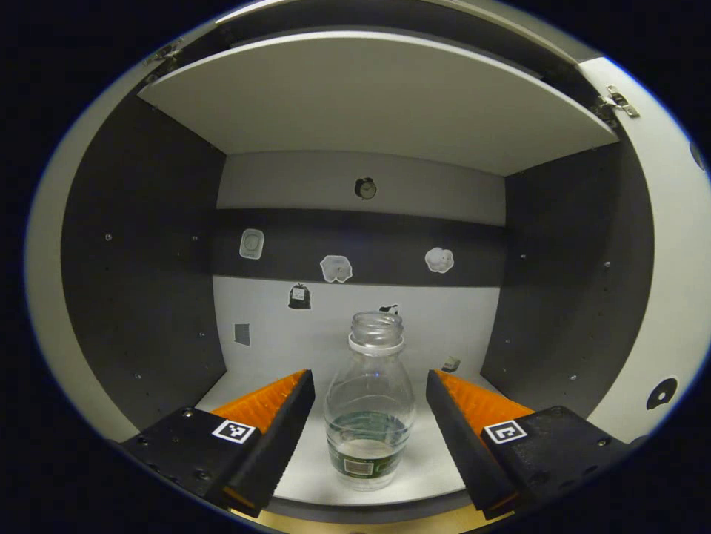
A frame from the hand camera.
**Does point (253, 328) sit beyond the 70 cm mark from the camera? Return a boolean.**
false

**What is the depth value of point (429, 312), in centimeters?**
34.1 cm

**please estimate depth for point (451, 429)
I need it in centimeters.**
8.3 cm

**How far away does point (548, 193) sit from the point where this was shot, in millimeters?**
232 mm

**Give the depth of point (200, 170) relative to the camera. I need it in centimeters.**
25.5 cm

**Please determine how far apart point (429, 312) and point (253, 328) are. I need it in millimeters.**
277 mm

